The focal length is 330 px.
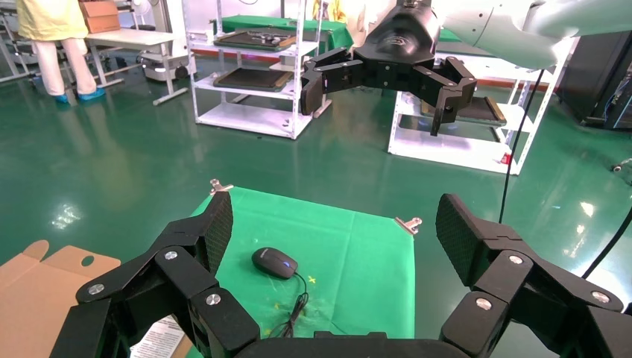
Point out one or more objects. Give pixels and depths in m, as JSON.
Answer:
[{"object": "mouse", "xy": [275, 263], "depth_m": 0.655}]

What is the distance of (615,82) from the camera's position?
276.6 cm
